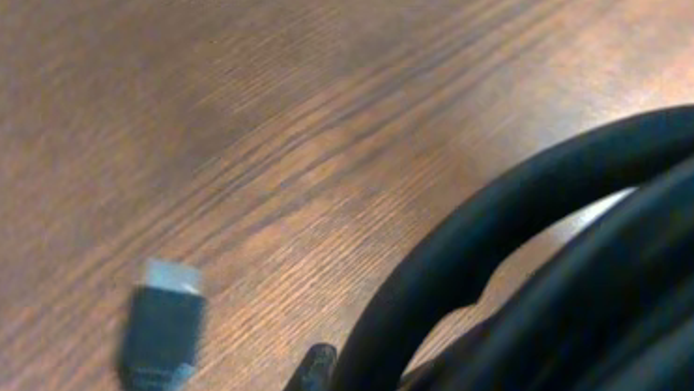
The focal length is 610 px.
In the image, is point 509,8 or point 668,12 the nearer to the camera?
point 509,8

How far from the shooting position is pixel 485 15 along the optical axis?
313 mm

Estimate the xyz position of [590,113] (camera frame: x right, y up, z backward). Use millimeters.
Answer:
(133, 45, -320)

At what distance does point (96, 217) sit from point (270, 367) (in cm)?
8.6

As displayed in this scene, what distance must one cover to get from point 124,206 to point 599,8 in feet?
0.912

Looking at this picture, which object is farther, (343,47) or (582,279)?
(343,47)

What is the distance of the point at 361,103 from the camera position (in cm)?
27.9

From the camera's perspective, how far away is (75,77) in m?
0.244

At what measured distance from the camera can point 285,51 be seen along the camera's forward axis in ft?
0.897

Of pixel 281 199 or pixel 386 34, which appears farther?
pixel 386 34

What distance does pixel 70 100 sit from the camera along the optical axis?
24.2 centimetres

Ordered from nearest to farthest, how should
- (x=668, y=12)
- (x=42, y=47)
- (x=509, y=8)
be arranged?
(x=42, y=47) < (x=509, y=8) < (x=668, y=12)

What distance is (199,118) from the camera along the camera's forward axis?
255 mm

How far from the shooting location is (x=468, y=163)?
289 millimetres

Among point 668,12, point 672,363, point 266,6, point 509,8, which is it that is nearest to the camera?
point 672,363

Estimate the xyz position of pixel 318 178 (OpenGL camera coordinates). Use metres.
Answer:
(-0.011, 0.007, -0.265)

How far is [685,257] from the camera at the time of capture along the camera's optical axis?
6.1 cm

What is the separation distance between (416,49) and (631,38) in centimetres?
14.5

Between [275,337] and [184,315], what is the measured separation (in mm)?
83

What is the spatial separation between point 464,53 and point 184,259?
6.61 inches

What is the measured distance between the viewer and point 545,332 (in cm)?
6.4

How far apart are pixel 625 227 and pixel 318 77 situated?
0.735 ft

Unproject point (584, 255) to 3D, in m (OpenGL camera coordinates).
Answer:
(0.026, -0.006, -0.064)
